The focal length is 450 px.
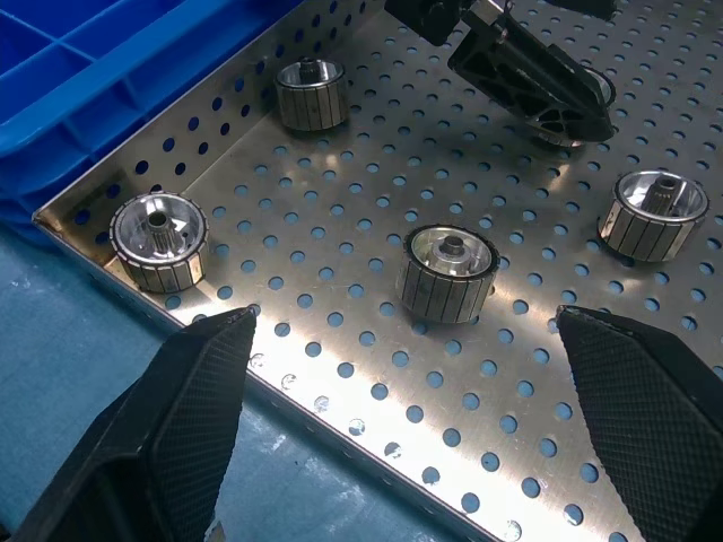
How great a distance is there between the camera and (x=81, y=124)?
170 millimetres

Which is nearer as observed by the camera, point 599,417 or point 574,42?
point 599,417

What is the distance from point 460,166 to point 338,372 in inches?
4.87

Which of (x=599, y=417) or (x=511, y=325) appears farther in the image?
(x=511, y=325)

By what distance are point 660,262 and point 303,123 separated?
181 millimetres

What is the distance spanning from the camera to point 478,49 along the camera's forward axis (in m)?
0.203

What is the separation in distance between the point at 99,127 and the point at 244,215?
0.224ft

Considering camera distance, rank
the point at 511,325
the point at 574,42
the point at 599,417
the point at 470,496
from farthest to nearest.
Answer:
the point at 574,42 > the point at 511,325 > the point at 470,496 > the point at 599,417

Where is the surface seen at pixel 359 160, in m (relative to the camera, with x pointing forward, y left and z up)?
(0.231, -0.002, 0.057)

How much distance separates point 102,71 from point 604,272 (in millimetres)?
225

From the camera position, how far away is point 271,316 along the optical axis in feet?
0.612

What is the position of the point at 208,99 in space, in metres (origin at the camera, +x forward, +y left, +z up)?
(0.205, 0.068, 0.079)

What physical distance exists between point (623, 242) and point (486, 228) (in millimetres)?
59

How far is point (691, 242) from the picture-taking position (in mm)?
209

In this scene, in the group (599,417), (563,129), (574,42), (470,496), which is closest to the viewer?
(599,417)

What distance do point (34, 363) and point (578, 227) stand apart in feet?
0.795

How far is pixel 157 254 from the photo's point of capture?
17.6 cm

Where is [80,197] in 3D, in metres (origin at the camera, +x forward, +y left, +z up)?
(0.172, 0.106, 0.029)

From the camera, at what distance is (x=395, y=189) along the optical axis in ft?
0.729

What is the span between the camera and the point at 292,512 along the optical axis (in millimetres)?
150

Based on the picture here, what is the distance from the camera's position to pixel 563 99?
210 millimetres

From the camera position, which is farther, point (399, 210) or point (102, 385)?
point (399, 210)

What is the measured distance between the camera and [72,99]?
16.3 centimetres
